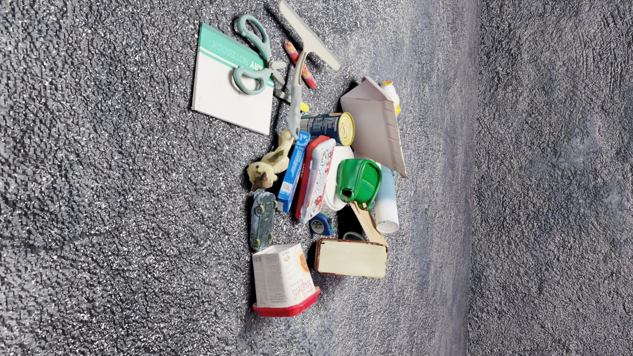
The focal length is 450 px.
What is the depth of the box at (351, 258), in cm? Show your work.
Edges: (315, 254), (387, 260)
True span across the view ≈ 17.3 cm
Span in pixels = √((387 − 315)² + (260 − 254)²) = 72 px
Depth = focal length × true span ÷ span in pixels = 450 × 17.3 ÷ 72 = 108.1 cm
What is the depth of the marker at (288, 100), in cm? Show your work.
Edges: (273, 90), (309, 110)
True span across the view ≈ 8.8 cm
Span in pixels = √((309 − 273)² + (110 − 90)²) = 41 px
Depth = focal length × true span ÷ span in pixels = 450 × 8.8 ÷ 41 = 96.6 cm
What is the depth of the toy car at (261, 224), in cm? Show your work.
Edges: (263, 190), (256, 251)
True span across the view ≈ 12.2 cm
Span in pixels = √((263 − 256)² + (251 − 190)²) = 61 px
Depth = focal length × true span ÷ span in pixels = 450 × 12.2 ÷ 61 = 90.0 cm
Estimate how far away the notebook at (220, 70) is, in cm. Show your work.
Edges: (201, 22), (267, 134)
True span across the view ≈ 23.7 cm
Span in pixels = √((267 − 201)² + (134 − 22)²) = 130 px
Depth = focal length × true span ÷ span in pixels = 450 × 23.7 ÷ 130 = 82.0 cm
